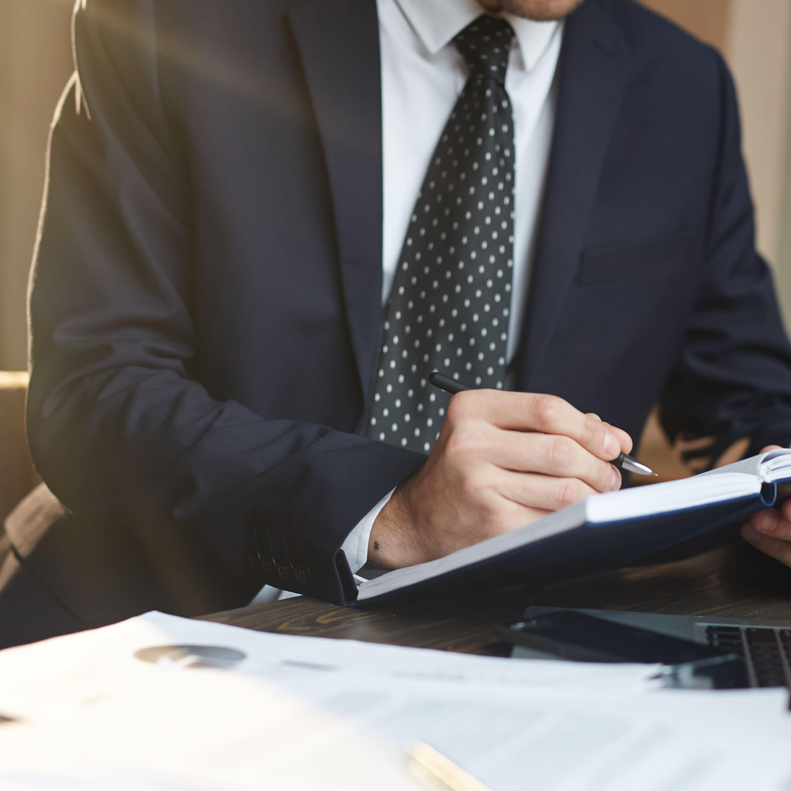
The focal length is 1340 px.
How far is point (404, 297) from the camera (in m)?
1.011
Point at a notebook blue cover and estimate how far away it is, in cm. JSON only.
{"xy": [610, 542], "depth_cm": 66.1}
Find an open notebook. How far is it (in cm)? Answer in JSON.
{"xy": [624, 525], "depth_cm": 61.8}
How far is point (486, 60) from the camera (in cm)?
102.8
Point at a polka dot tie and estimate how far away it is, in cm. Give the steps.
Pixel: (453, 259)
Opposite edges: (414, 445), (503, 21)
Apparent size = sqrt((503 - 414)^2 + (445 - 21)^2) = 433 px
True size: about 32.7 cm
Distance = focal length * true size / apparent size = 1340 * 32.7 / 433 = 101.2 cm
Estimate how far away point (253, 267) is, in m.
0.958
